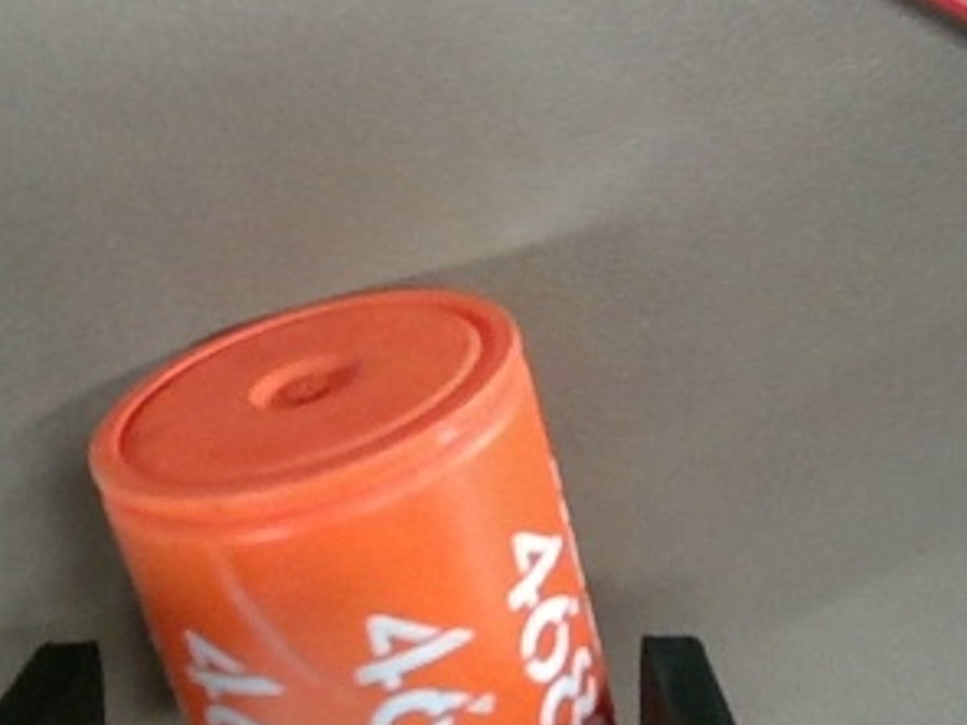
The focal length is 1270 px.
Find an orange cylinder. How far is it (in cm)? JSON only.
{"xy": [331, 488], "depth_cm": 11.7}
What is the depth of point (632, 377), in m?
0.164
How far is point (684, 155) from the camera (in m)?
0.158
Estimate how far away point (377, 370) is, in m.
0.135
